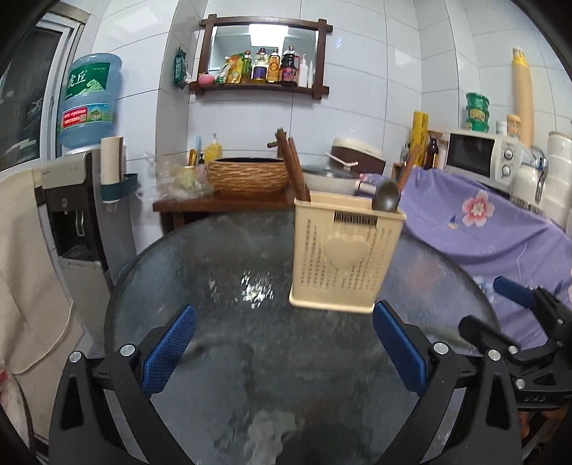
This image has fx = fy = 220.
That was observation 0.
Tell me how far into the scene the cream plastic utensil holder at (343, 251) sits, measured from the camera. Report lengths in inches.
10.6in.

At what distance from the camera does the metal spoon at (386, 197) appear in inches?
10.5in.

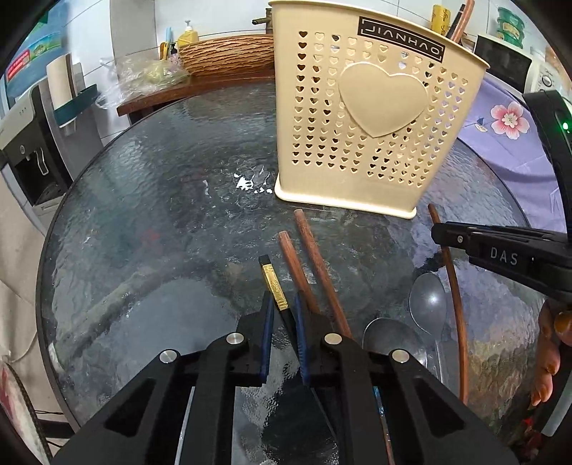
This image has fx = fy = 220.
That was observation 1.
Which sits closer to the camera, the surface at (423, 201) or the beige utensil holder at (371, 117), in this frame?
The beige utensil holder at (371, 117).

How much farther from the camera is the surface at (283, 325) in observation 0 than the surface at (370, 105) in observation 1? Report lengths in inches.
6.9in.

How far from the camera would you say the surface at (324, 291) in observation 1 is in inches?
5.3in.

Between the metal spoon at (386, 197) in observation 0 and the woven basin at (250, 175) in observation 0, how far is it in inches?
24.9in.

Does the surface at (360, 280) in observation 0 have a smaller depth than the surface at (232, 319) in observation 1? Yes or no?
No.

